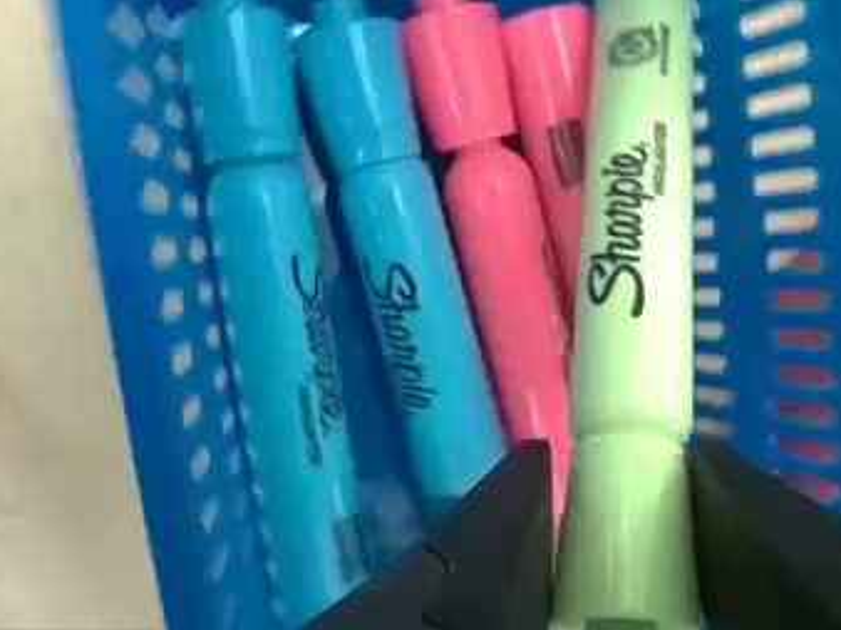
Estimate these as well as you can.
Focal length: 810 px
Is the blue tray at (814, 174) higher or lower than the gripper's aim point in the wrist camera, and by what distance (cm)? Round it. Answer: up by 3
Need to know: does aligning with the blue tray require a leftward move of the jaws? Answer: No.
How far am I from the light green marker, measured at the fingertips (cm)? Round it. Answer: 3
Would a 5.7 cm advance of the TCP along its approach vector fall short of the blue tray? Answer: No.
